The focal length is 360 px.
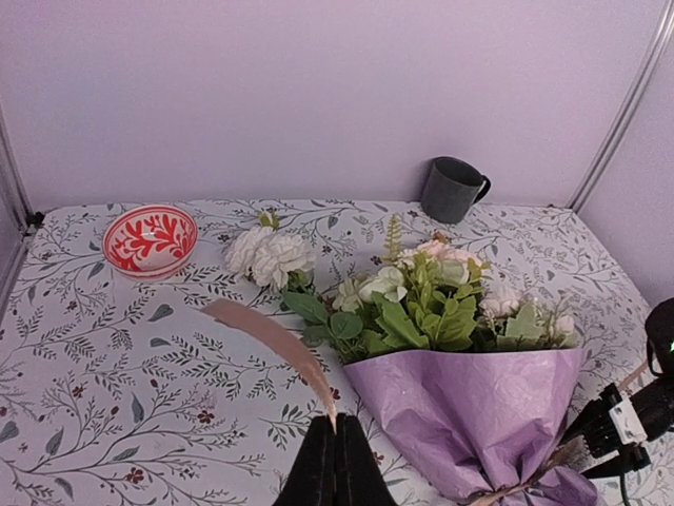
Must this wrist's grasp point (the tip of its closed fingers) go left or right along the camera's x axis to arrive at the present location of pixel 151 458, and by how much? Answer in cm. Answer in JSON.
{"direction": "left", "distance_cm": 16.5}

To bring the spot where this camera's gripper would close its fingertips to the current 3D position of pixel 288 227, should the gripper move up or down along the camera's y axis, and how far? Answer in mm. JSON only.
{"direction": "up", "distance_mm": 82}

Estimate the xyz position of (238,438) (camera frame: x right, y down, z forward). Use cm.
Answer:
(-8.8, 17.5, 29.2)

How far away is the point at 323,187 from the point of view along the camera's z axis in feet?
1.903

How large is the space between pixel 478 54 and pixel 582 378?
50.8cm

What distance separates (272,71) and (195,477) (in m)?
0.468

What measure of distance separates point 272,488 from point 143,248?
1.033ft

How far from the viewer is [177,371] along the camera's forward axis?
0.325 metres

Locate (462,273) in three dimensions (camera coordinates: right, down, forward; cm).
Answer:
(13.6, 2.7, 36.2)

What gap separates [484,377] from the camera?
0.836ft

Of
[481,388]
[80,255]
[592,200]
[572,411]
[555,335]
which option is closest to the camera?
[481,388]

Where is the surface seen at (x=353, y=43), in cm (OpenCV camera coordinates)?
(2.6, -27.3, 42.8)

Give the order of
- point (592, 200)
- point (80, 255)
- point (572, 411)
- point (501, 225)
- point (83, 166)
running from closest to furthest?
point (572, 411) → point (80, 255) → point (83, 166) → point (501, 225) → point (592, 200)

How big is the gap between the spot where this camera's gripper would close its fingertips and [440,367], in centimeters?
21.5

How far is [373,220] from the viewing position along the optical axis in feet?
1.842

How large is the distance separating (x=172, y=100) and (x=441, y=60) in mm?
389

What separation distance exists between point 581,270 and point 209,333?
660 millimetres

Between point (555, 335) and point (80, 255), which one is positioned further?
point (80, 255)

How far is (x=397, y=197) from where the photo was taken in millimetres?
637

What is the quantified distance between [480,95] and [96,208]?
63.8 cm

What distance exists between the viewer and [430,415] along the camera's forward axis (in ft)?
0.969

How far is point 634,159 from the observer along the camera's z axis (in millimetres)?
615

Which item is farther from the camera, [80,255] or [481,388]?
[80,255]

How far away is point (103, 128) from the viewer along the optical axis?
0.407 meters

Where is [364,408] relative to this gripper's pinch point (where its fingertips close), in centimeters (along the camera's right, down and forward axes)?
(3.1, 11.0, 24.5)

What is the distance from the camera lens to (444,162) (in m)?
0.585

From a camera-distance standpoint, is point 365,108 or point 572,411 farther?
point 365,108
